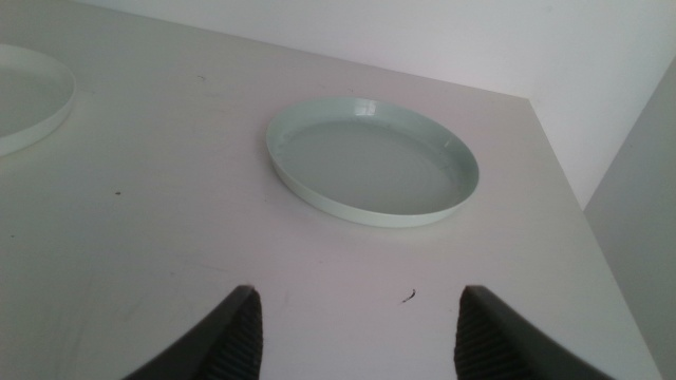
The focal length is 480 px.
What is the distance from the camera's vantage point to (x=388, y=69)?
0.62 meters

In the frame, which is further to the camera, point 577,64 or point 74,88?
point 577,64

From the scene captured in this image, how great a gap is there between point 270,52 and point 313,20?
0.215 ft

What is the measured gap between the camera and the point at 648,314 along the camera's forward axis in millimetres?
555

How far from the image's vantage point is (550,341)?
0.293ft

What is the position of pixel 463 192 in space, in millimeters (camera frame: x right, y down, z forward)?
(109, 0, 395)

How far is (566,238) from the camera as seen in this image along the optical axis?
0.38m

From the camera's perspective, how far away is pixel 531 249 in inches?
14.27

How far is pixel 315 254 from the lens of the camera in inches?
12.57

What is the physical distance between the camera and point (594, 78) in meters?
0.59

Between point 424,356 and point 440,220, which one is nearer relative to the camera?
point 424,356

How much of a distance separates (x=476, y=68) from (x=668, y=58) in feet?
0.73

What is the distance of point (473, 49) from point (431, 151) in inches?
8.25

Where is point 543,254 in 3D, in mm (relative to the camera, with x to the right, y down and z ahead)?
(159, 47, 360)

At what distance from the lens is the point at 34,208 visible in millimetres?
308

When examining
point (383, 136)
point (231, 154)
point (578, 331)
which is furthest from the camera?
point (383, 136)

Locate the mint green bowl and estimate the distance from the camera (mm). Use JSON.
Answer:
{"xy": [371, 159], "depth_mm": 429}

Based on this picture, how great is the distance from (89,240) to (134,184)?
2.46 inches
